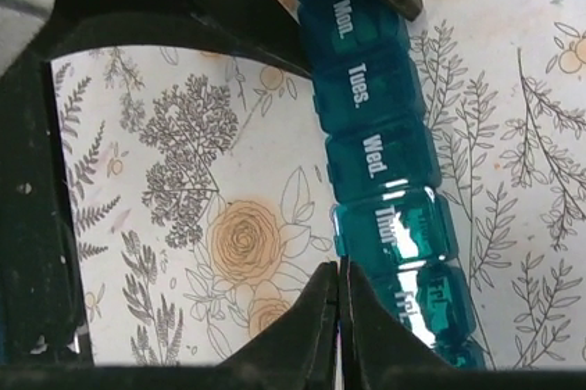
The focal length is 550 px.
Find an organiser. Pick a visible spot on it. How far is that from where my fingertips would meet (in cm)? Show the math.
Where the fingertips would meet: pixel (339, 274), depth ~ 14.9 cm
Organiser: pixel (392, 218), depth ~ 19.7 cm
Forward = object depth - fingertip depth = 19.7 - 14.9 = 4.8 cm
Right of the fingertips ~ 1.8 cm
Down from the fingertips ~ -1.4 cm
Distance = sqrt(forward**2 + right**2 + down**2) = sqrt(4.8**2 + 1.8**2 + (-1.4)**2) = 5.3 cm
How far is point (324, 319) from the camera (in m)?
0.107
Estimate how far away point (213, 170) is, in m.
0.263
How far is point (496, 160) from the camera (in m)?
0.209
